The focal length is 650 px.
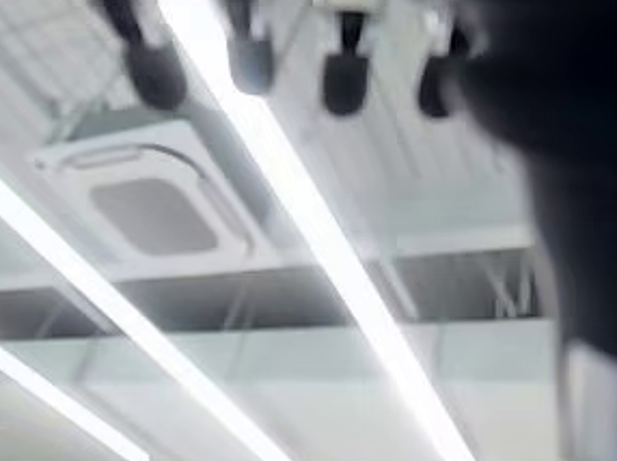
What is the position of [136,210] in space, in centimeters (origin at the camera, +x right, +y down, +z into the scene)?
(-50.5, -6.4, 195.6)

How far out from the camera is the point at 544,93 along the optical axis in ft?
0.16

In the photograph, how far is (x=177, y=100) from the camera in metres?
0.18

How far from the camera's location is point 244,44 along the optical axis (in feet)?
0.53

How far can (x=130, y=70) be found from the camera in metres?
0.17

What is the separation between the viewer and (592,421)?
0.06 meters

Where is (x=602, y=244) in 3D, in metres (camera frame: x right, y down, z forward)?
(0.024, 0.001, 0.052)

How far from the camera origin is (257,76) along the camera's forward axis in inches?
6.99

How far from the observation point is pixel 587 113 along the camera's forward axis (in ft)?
0.15

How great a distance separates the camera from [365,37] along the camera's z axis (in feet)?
0.54

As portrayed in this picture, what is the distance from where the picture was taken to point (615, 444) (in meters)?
0.06

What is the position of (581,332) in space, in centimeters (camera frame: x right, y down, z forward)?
(2.6, 1.0, 6.0)
